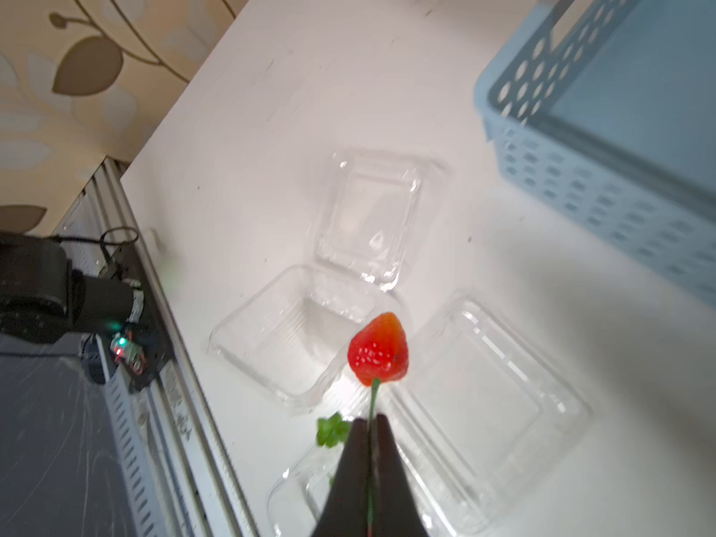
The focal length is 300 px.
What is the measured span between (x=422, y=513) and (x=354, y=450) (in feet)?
0.57

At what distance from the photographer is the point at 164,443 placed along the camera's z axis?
326 millimetres

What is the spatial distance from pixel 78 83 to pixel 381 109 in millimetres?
507

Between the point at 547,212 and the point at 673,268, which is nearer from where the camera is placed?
the point at 673,268

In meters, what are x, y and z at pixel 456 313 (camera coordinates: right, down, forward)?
(0.074, 0.031, 0.227)

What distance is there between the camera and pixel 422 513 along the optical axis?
206 millimetres

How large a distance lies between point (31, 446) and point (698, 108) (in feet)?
2.62

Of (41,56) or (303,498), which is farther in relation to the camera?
(41,56)

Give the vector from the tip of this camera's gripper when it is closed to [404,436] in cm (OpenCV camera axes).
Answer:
(3.4, 6.5, 12.6)

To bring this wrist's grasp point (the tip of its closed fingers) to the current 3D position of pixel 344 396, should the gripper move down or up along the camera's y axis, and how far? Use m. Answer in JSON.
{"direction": "down", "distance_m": 0.048}

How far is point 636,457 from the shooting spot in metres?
0.17

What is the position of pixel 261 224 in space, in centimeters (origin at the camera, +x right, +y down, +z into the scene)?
(-10.7, -4.6, 33.4)

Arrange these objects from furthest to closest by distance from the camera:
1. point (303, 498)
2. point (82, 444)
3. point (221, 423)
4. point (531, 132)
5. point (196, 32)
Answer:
point (196, 32)
point (82, 444)
point (221, 423)
point (303, 498)
point (531, 132)

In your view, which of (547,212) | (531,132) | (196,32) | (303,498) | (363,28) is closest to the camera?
(531,132)

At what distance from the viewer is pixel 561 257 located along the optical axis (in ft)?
0.68

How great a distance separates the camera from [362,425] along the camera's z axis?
0.293ft

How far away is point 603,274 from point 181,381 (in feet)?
1.31

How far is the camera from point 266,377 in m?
0.28

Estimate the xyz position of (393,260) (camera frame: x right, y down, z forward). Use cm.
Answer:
(3.0, -0.7, 25.8)

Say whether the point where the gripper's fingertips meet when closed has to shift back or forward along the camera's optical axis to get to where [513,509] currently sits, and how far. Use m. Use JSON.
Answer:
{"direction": "forward", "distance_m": 0.091}

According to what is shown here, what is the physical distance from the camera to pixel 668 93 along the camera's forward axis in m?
0.20

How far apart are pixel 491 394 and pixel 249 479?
21.9cm

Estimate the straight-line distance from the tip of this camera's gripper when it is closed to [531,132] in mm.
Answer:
160

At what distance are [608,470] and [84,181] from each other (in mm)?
805

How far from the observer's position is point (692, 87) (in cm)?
19.6

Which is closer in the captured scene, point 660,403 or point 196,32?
point 660,403

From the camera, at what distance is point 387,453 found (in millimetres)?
77
